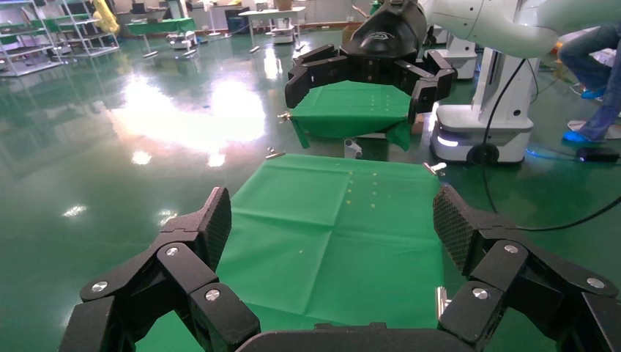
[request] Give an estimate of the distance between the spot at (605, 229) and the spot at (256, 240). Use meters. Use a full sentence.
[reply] The vector from the spot at (605, 229) to the spot at (256, 240) has a length of 1.55 m.
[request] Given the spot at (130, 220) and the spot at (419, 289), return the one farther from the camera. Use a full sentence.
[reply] Depth comparison of the spot at (130, 220) and the spot at (419, 289): the farther is the spot at (130, 220).
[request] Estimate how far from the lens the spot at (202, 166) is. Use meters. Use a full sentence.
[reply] The image puts the spot at (202, 166) at a depth of 2.23 m.
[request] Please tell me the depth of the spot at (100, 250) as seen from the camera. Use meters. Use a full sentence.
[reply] The depth of the spot at (100, 250) is 1.58 m.
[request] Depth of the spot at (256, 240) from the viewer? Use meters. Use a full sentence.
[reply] The distance from the camera to the spot at (256, 240) is 0.75 m.
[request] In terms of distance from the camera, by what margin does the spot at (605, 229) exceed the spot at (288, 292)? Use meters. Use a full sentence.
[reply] The depth gap between the spot at (288, 292) and the farther spot at (605, 229) is 0.74 m.
